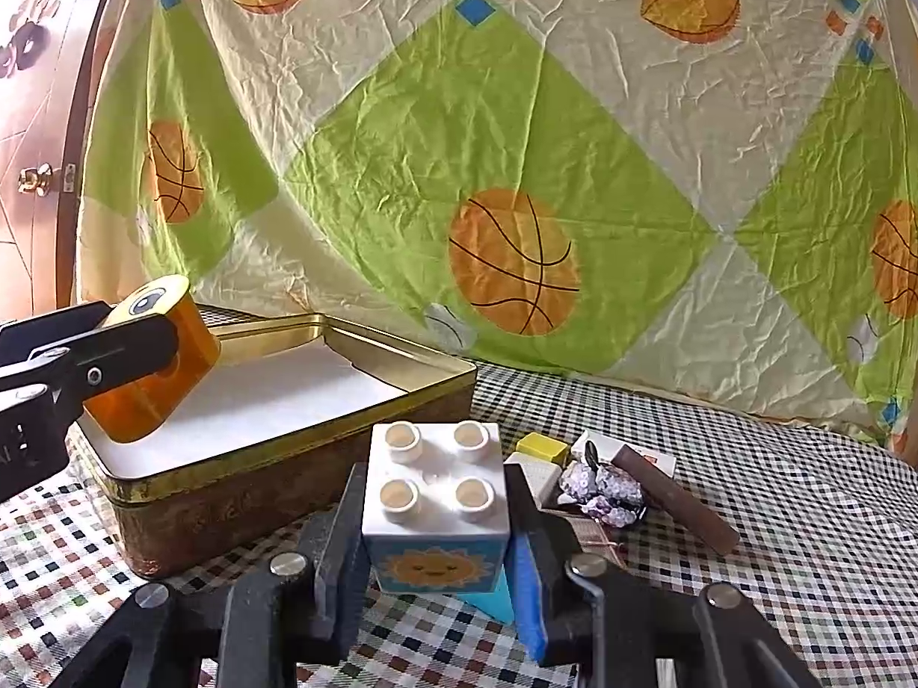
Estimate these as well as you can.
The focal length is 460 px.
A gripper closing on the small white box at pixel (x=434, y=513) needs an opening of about 31mm.
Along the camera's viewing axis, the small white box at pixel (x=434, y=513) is 92mm out.
